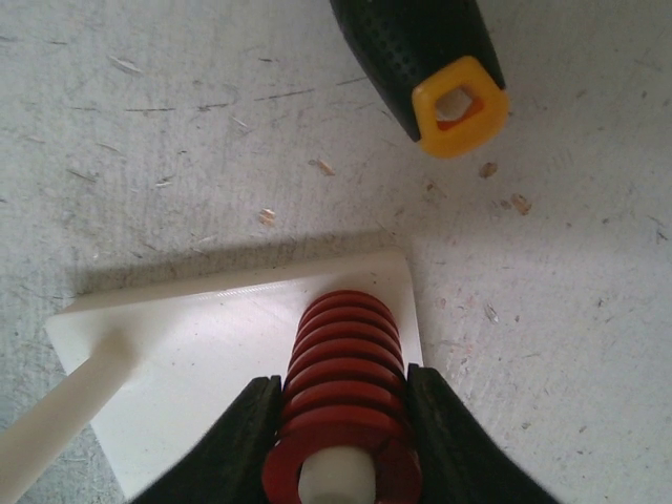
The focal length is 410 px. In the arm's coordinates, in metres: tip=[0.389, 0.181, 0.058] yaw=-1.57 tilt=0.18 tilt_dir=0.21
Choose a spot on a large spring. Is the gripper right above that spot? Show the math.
Large spring: pixel (344, 347)
Where the gripper would land: (336, 391)
Offset right in the picture ≈ 0.002 m
Offset up in the picture ≈ 0.012 m
Picture right, in the arm's axes = (cos(yaw), sin(yaw)) = (cos(-1.57), sin(-1.57)) = (0.001, -1.000)
Picture up, in the arm's axes = (-sin(yaw), cos(yaw)) = (1.000, 0.001)
Move = offset right · picture right + offset up · picture up = 0.002 · (0.001, -1.000) + 0.012 · (1.000, 0.001) = (0.012, -0.002) m
New position = tip + move = (0.389, 0.181) + (0.012, -0.002) = (0.401, 0.179) m
Distance to move = √(0.012² + (-0.002)²) = 0.012 m
Lined up (within 0.02 m)? 0.012 < 0.02, so yes
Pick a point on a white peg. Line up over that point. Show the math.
White peg: pixel (336, 485)
Where the gripper would land: (336, 391)
Offset right in the picture ≈ 0.001 m
Offset up in the picture ≈ 0.003 m
Picture right, in the arm's axes = (cos(yaw), sin(yaw)) = (cos(-1.57), sin(-1.57)) = (0.001, -1.000)
Picture up, in the arm's axes = (-sin(yaw), cos(yaw)) = (1.000, 0.001)
Move = offset right · picture right + offset up · picture up = 0.001 · (0.001, -1.000) + 0.003 · (1.000, 0.001) = (0.003, -0.001) m
New position = tip + move = (0.389, 0.181) + (0.003, -0.001) = (0.392, 0.180) m
Distance to move = √(0.003² + (-0.001)²) = 0.003 m
Lined up to begin with (within 0.02 m)? 0.003 < 0.02, so yes
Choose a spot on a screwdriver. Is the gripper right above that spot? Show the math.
Screwdriver: pixel (420, 53)
Where the gripper would land: (336, 391)
Offset right in the picture ≈ 0.018 m
Offset up in the picture ≈ 0.075 m
Picture right, in the arm's axes = (cos(yaw), sin(yaw)) = (cos(-1.57), sin(-1.57)) = (0.001, -1.000)
Picture up, in the arm's axes = (-sin(yaw), cos(yaw)) = (1.000, 0.001)
Move = offset right · picture right + offset up · picture up = 0.018 · (0.001, -1.000) + 0.075 · (1.000, 0.001) = (0.075, -0.018) m
New position = tip + move = (0.389, 0.181) + (0.075, -0.018) = (0.464, 0.163) m
Distance to move = √(0.075² + (-0.018)²) = 0.077 m
Lined up (within 0.02 m)? 0.077 ≥ 0.02, so no
